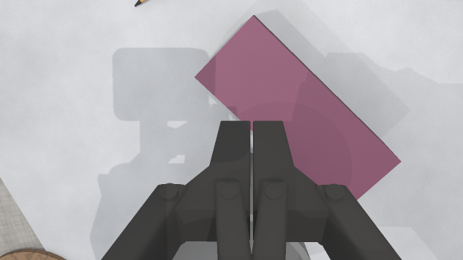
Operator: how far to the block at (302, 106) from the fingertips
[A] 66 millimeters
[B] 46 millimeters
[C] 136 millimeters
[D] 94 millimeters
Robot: [D] 94 millimeters
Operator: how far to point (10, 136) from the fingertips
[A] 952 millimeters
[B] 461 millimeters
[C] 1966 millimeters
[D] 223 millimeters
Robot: [D] 223 millimeters
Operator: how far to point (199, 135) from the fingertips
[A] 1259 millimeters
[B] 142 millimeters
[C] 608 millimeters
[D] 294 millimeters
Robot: [B] 142 millimeters
